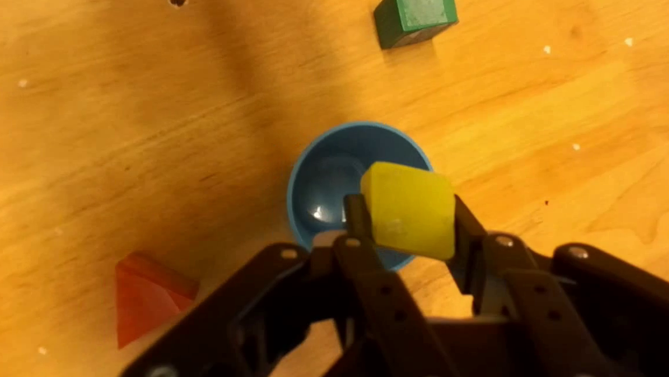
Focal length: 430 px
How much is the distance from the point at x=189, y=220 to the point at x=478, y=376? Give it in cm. 23.7 centimetres
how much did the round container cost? can't tell from the photo
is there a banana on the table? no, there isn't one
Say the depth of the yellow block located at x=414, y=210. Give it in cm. 15.1 centimetres
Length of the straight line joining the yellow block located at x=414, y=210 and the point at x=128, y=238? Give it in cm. 20.6 centimetres
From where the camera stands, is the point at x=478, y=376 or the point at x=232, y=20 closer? the point at x=478, y=376
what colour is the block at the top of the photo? it's green.
